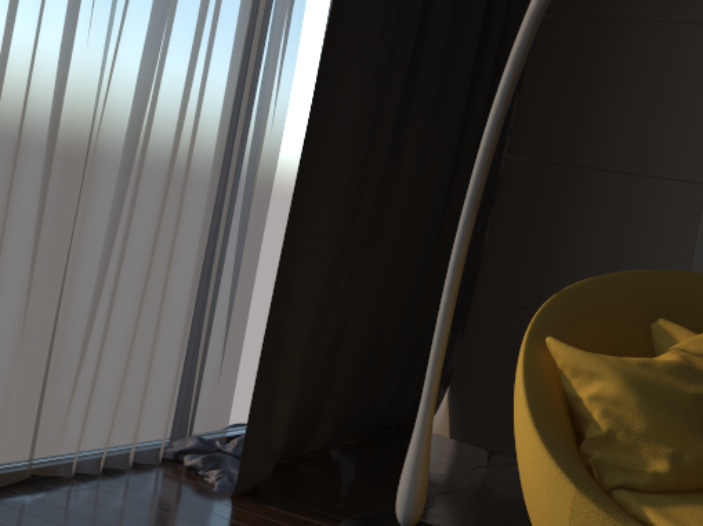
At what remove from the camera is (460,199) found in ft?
17.5

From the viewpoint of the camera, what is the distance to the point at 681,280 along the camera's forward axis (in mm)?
3786

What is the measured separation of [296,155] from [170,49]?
1.05 metres

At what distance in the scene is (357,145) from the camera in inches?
167

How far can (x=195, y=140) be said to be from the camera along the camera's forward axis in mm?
4084

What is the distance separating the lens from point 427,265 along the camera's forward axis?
5.16 m

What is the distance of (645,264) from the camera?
17.4 ft

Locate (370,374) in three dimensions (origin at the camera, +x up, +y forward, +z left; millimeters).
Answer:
(-469, 5115, -83)

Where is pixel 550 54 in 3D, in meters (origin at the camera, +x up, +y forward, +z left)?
(0.99, 5.71, -0.95)

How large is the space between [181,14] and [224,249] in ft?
2.93

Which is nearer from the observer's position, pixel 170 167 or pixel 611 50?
pixel 170 167

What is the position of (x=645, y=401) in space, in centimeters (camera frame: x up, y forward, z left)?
(-36, 313, -77)

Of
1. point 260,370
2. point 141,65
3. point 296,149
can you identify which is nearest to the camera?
point 141,65

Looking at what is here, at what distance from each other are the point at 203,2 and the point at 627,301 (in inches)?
64.9

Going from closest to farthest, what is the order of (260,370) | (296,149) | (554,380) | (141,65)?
(554,380) → (141,65) → (260,370) → (296,149)

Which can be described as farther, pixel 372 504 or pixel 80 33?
pixel 372 504

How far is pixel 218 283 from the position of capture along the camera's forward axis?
4.43 metres

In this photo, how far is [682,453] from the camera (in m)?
3.10

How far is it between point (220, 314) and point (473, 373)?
70.2 inches

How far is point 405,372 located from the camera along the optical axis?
5453mm

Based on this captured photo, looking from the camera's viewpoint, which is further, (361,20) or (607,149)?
(607,149)

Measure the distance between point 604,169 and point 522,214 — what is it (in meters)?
0.47

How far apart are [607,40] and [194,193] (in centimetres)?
231
